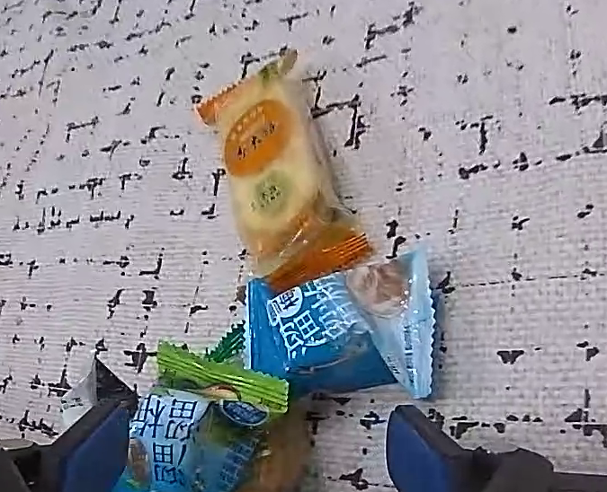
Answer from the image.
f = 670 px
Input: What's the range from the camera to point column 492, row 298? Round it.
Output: about 19 centimeters
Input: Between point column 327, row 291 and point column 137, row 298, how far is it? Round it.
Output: about 11 centimeters
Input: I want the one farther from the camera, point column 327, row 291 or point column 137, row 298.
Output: point column 137, row 298
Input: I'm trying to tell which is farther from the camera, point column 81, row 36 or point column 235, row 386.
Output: point column 81, row 36
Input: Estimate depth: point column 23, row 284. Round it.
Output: about 31 centimeters
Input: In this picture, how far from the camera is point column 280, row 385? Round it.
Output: about 18 centimeters
